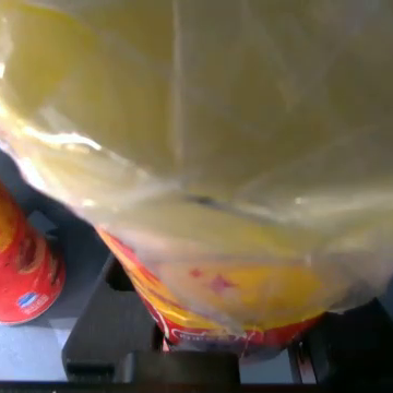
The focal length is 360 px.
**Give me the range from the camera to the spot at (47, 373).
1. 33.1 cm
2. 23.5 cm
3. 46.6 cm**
2

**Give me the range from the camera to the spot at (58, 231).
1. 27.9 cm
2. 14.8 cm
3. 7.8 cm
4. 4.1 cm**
1

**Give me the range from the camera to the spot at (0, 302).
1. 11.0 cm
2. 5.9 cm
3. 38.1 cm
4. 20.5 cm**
4

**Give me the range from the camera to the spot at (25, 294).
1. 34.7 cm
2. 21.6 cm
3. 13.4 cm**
2

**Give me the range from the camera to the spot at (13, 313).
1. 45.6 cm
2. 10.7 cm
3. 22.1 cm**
3

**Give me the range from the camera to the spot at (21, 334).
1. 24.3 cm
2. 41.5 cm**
1

